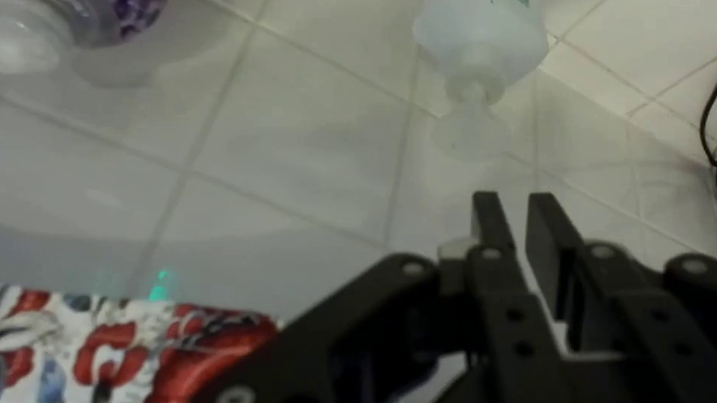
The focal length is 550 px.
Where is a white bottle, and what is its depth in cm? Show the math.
Pixel: (480, 30)
Edges: (414, 30), (543, 25)
Size in the image = √((543 − 414)² + (30 − 25)²) = 129 px
Physical size ≈ 6.9 cm
Distance from the camera = focal length × physical size ÷ size in the image = 550 × 6.9 ÷ 129 = 29.4 cm
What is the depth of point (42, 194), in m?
0.23
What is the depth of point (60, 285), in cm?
22.3
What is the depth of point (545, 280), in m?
0.15
